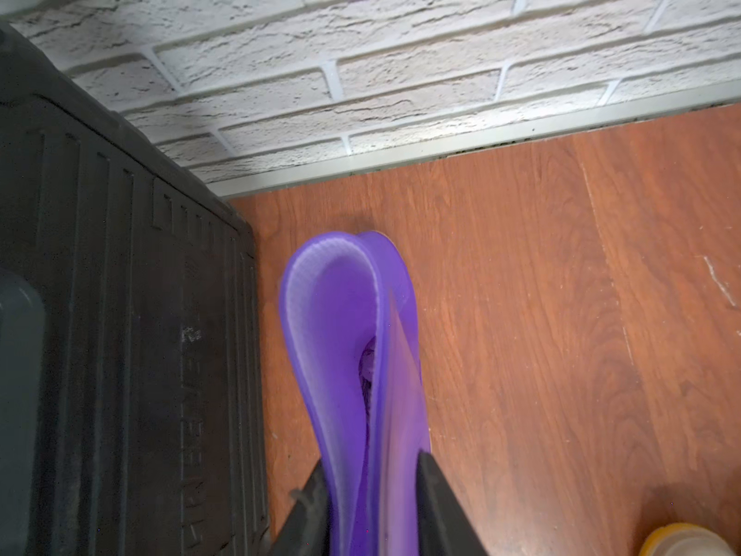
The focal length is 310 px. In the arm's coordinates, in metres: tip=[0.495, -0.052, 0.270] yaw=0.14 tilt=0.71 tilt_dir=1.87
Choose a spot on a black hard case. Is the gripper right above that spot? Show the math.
Black hard case: at (84, 312)
Going straight down, the gripper lands at: (378, 463)
Gap right in the picture ≈ -0.162 m
Gap up in the picture ≈ 0.054 m
Picture right, in the arm's axes = (cos(yaw), sin(yaw)) = (cos(0.14), sin(0.14)) = (0.990, 0.140)
Picture up, in the arm's axes = (-sin(yaw), cos(yaw)) = (-0.140, 0.990)
Move = gap right · picture right + gap up · picture up = -0.162 · (0.990, 0.140) + 0.054 · (-0.140, 0.990) = (-0.168, 0.031) m
Target = tip + move = (0.495, -0.052) + (-0.168, 0.031) = (0.327, -0.021) m
Distance to move = √((-0.168)² + 0.031²) = 0.171 m
Lined up (within 0.02 m)? 0.171 ≥ 0.02, so no
